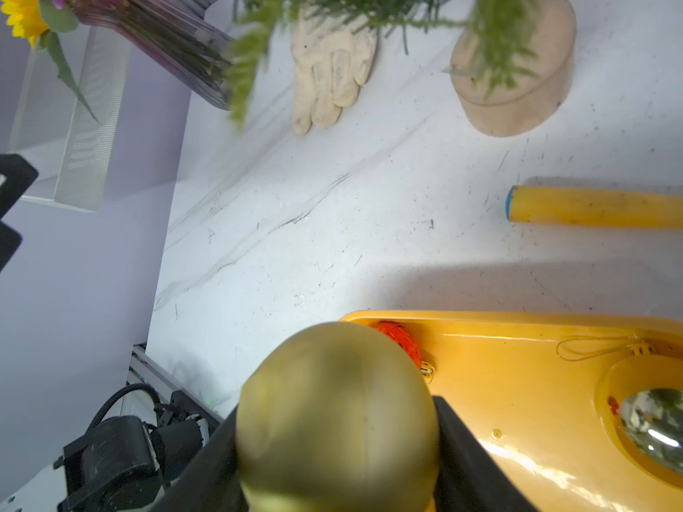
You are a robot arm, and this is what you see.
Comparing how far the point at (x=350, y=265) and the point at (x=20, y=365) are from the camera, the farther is the point at (x=20, y=365).
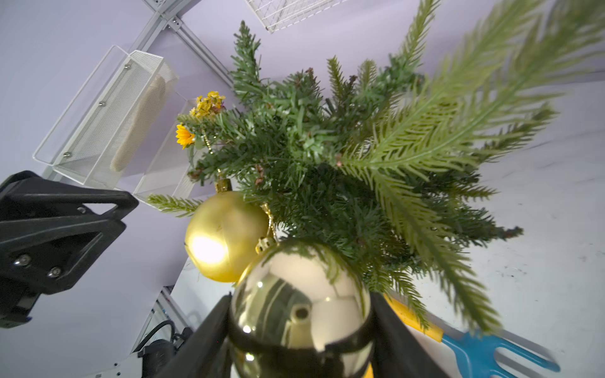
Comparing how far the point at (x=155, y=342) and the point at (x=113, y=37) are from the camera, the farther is the point at (x=113, y=37).
